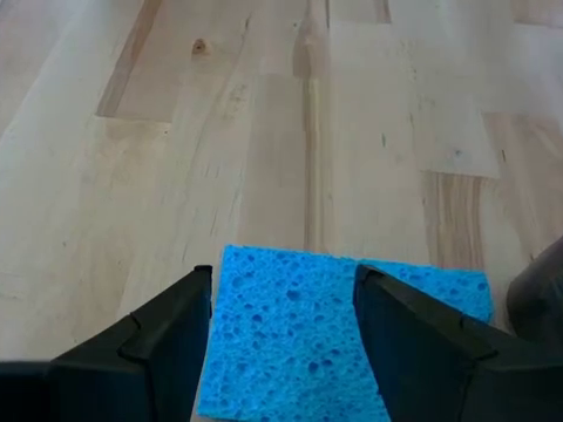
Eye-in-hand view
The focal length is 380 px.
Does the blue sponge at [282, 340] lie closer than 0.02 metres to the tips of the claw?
no
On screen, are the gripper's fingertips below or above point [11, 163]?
below
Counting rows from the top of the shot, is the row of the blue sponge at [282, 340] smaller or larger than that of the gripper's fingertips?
larger
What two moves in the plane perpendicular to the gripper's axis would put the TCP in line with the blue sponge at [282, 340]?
right by 0.001 metres and down by 0.034 metres
